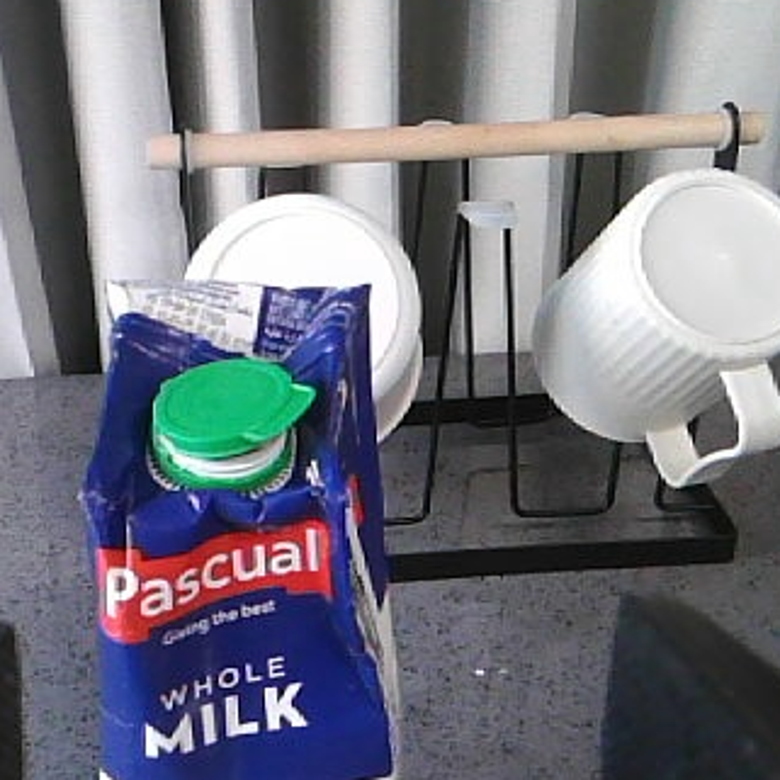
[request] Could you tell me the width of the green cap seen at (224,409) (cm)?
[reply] 3.0cm
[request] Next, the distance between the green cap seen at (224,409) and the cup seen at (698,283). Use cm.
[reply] 23.5cm
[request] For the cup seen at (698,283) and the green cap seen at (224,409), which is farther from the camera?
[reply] The cup
